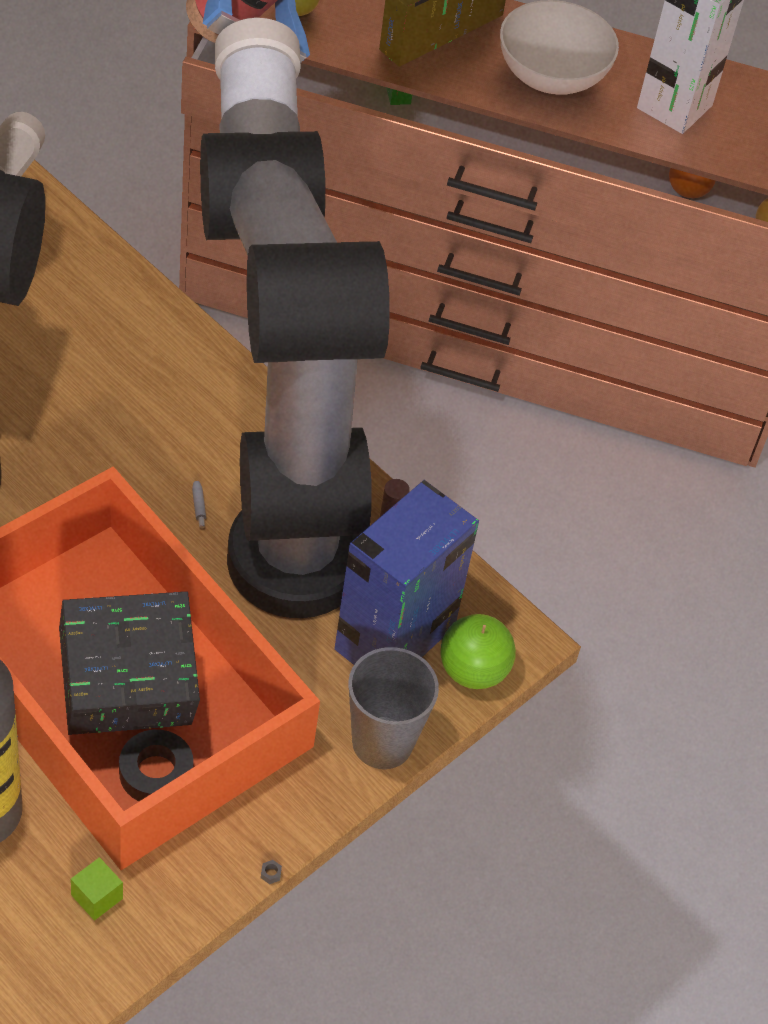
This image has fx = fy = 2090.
Find the depth of the box at 128,662.
Options: 2.7 meters | 1.7 meters
Answer: 1.7 meters
Let me know the depth of the cup at 389,697.
Options: 1.8 meters | 0.3 meters | 0.9 meters | 0.5 meters
Answer: 1.8 meters
Estimate the camera's range to the plug at 199,503.
Options: 1.9 meters | 3.1 meters
Answer: 1.9 meters
What's the z-distance of the spot at pixel 22,433 from the camera?
Options: 2.0 meters | 5.1 meters | 8.2 meters | 3.2 meters
Answer: 2.0 meters
